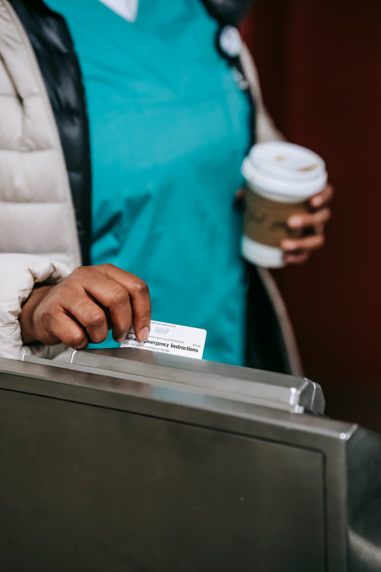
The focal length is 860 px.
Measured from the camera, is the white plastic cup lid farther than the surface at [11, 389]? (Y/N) Y.
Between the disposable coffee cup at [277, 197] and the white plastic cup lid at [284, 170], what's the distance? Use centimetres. As the crow flies, the disposable coffee cup at [277, 197] to the white plastic cup lid at [284, 170] is 3.3 cm.
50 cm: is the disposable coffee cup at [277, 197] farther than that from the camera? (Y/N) Y.
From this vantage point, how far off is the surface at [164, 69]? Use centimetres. Looking through the camera, the surface at [164, 69] is about 107.6 cm away.
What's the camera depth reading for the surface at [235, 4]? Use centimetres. The surface at [235, 4] lies at roughly 118.0 cm from the camera.
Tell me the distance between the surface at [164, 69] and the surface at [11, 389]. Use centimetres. The distance separating the surface at [164, 69] and the surface at [11, 389] is roughly 59.0 cm.
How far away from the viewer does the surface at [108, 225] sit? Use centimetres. From the lens, the surface at [108, 225] is about 98.3 cm away.
